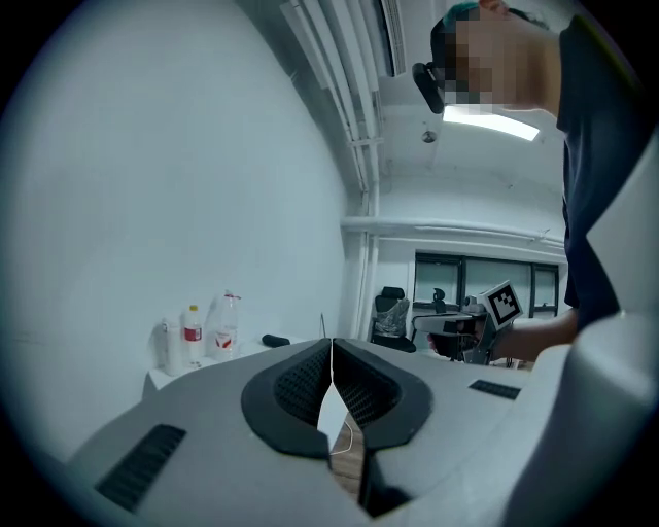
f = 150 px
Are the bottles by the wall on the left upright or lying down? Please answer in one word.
Upright
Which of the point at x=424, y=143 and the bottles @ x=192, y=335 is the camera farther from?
The point at x=424, y=143.
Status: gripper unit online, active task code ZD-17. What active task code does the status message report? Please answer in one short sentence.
The active task code is ZD-17.
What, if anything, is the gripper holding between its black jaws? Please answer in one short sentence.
The gripper is not holding anything between its jaws.
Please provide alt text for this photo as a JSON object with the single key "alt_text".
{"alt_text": "Wide-angle view from a robot gripper in a white-walled room, with bottles on the left, an office chair in the background and a person in a dark shirt on the right."}
